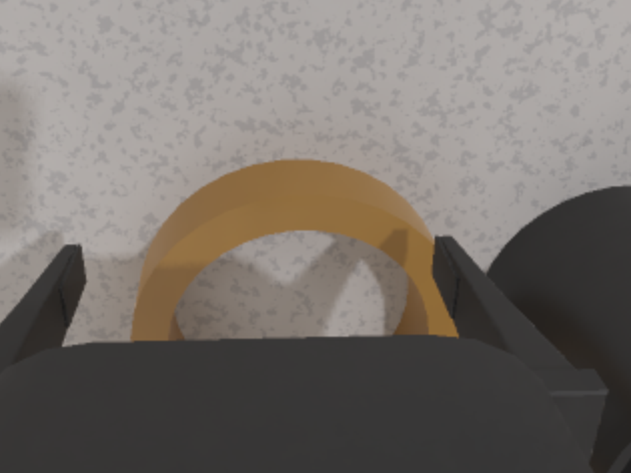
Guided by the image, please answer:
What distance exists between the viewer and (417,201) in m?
0.214

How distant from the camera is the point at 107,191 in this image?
0.199 meters

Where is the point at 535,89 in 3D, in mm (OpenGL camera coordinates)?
(63, 42, -201)

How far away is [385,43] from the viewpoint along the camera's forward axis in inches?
7.41

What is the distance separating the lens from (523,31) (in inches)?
7.54

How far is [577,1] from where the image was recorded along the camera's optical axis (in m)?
0.189

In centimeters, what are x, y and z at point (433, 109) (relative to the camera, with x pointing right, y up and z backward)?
(3.4, 3.7, -20.0)

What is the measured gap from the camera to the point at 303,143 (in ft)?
0.655

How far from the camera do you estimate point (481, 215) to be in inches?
8.62

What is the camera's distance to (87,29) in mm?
175

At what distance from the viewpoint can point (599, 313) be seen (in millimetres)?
183
